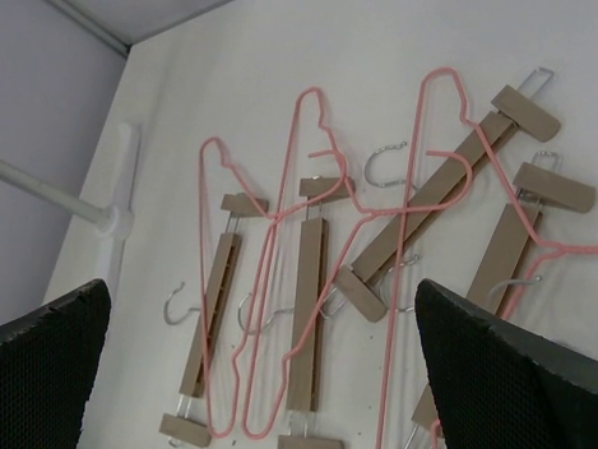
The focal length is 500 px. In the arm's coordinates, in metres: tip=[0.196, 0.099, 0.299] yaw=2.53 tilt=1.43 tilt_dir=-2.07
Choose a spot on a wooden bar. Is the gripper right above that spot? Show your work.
Wooden bar: pixel (191, 387)
Spot straight below the gripper: (516, 410)
Gap right in the picture ≈ -0.317 m
Gap up in the picture ≈ 0.053 m
Picture right, in the arm's axes = (cos(yaw), sin(yaw)) = (cos(2.53), sin(2.53)) = (-0.819, 0.574)
Picture up, in the arm's axes = (-sin(yaw), cos(yaw)) = (-0.574, -0.819)
Move = gap right · picture right + gap up · picture up = -0.317 · (-0.819, 0.574) + 0.053 · (-0.574, -0.819) = (0.229, -0.225) m
New position = tip + move = (0.196, 0.099) + (0.229, -0.225) = (0.425, -0.126) m
Distance to move = √(0.229² + (-0.225)²) = 0.321 m
Lined up (within 0.02 m)? 0.321 ≥ 0.02, so no
